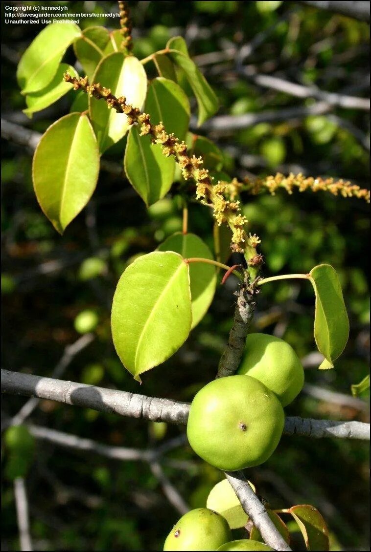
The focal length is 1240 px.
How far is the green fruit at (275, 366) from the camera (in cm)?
46.4
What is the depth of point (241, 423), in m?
0.442
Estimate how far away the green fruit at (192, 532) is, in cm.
44.4
